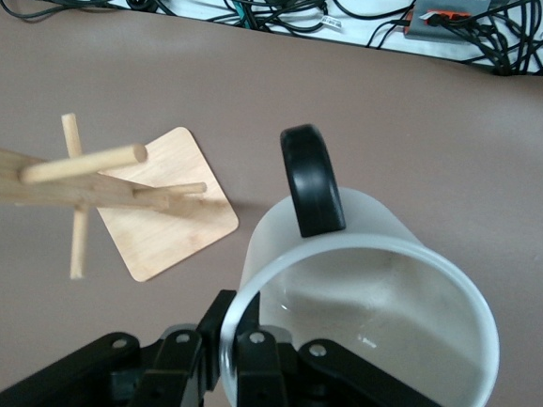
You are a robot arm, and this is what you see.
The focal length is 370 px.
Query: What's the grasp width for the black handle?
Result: 1.5 centimetres
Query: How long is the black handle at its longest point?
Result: 3.6 centimetres
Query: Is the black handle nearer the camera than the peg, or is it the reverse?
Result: the black handle
